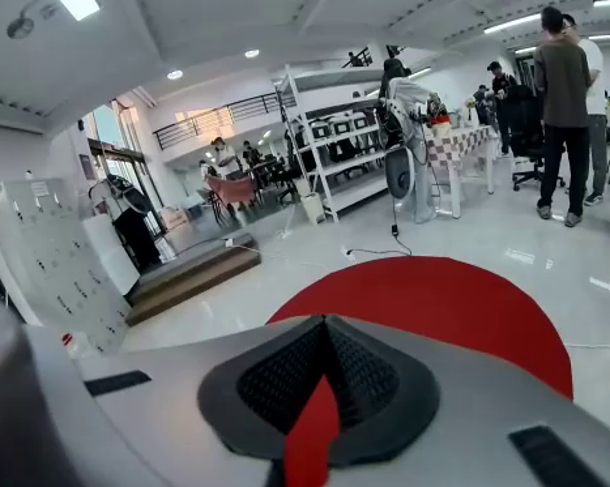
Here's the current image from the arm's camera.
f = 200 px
[request] Under 50 centimetres from the camera, the cloth at (x=457, y=304)? Write 1 for yes and 0 for no.
[reply] 1
[request] What distance separates the surface at (x=405, y=137) from the camera? A rough figure will do. Don't use digits.
[reply] one hundred twenty-nine centimetres
[request] Which is the far one, the surface at (x=196, y=278) or the surface at (x=397, y=235)?
[reply] the surface at (x=196, y=278)
[request] The cloth at (x=457, y=304) and the surface at (x=397, y=235): distance? A rough figure will do. Don't use digits.
[reply] one hundred fifty-three centimetres
